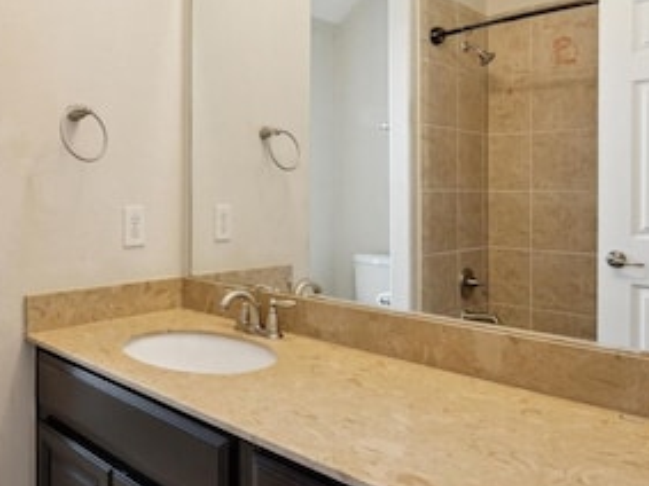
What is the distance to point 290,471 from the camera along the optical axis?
98cm

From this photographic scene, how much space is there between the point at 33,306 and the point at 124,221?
14.8 inches

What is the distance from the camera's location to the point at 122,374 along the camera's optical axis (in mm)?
1218

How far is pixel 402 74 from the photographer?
4.85 feet

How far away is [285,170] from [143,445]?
88cm

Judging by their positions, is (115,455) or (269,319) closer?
(115,455)

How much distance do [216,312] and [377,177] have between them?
65cm

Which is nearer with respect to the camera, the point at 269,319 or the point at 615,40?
the point at 615,40

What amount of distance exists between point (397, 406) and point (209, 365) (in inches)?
23.9

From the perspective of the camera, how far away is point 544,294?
4.42 ft

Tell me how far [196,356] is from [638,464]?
983 millimetres

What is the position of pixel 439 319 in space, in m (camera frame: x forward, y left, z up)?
(1.45, -0.23, -0.16)

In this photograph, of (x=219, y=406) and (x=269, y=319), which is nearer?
(x=219, y=406)

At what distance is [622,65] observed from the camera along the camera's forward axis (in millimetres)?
1247

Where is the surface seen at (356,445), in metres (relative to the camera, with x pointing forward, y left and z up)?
(0.98, -0.03, -0.31)

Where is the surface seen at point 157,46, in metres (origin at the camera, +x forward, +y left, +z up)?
(1.75, 0.54, 0.63)

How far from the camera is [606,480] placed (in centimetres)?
95

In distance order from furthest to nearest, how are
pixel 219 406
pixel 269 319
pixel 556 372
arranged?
pixel 269 319
pixel 556 372
pixel 219 406

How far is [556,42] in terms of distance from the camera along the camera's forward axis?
1.30 m

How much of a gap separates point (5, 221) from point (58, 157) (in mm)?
237

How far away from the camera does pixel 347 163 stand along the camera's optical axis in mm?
1605

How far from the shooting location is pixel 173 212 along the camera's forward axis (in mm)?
1852

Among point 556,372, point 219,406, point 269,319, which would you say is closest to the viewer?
point 219,406
